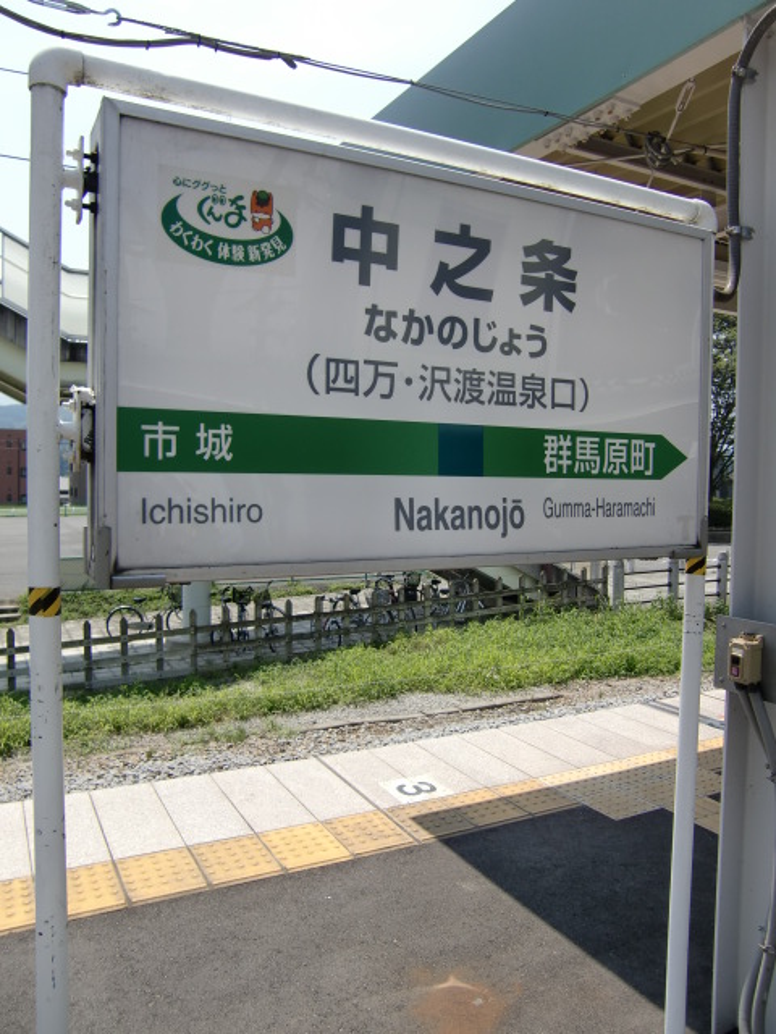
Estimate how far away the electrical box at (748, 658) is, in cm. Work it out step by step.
Endpoints: (745, 633), (745, 688)
Physical span ≈ 15.1 cm
Span in the image = 688 − 633 = 55 px
Focal length ≈ 840 px
Distance = focal length × physical span / span in the image = 840 × 15.1 / 55 = 230.6 cm
